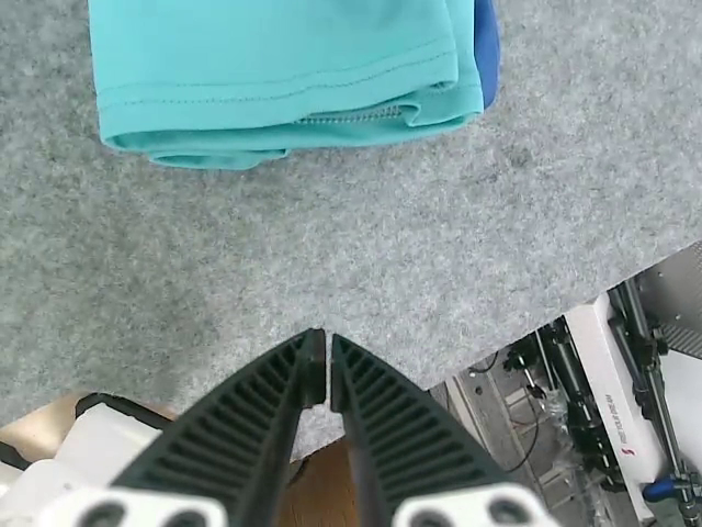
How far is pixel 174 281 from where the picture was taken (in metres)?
0.25

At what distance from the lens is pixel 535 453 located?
130.1 cm

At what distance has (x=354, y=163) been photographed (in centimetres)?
26.3

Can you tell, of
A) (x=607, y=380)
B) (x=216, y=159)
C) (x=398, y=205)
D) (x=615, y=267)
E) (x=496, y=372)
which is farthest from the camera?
(x=496, y=372)

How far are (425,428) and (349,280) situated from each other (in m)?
0.18

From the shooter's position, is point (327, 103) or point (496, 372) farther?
point (496, 372)

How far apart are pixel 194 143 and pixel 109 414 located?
14.9 centimetres

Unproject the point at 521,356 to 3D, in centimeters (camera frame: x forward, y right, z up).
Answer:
(119.0, 38.5, -22.1)

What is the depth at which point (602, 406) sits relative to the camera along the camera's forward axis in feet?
3.72

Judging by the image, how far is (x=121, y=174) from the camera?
23.6cm

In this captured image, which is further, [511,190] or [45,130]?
[511,190]

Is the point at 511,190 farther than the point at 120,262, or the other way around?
the point at 511,190

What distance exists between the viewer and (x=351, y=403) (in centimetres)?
10.6

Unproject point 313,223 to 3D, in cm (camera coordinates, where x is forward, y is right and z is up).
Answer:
(26.4, -2.6, 2.2)

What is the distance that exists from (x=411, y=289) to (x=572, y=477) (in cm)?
130.8

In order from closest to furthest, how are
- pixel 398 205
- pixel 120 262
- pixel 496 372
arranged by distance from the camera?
1. pixel 120 262
2. pixel 398 205
3. pixel 496 372

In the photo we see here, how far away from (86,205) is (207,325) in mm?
82

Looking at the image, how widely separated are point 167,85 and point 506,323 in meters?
0.23

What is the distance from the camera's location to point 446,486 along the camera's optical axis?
8.0 centimetres

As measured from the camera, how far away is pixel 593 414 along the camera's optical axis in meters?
1.17

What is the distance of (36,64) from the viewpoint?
220mm

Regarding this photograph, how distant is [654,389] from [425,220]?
973 mm

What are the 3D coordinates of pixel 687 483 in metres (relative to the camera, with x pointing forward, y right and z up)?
(1.011, 0.669, -0.450)
